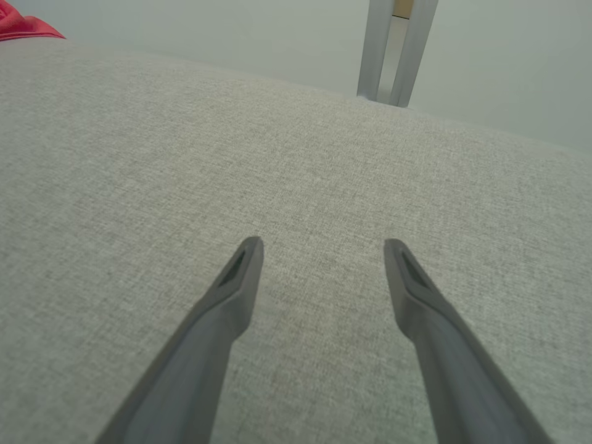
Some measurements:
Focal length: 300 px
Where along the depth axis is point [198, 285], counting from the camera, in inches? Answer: 4.7 in or so.
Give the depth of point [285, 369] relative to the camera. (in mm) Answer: Roughly 100 mm from the viewpoint.
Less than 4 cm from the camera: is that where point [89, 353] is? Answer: nope
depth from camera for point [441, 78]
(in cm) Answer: Estimated at 47.5 cm.
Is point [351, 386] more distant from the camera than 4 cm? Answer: yep
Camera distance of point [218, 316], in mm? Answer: Somewhere near 76 mm.
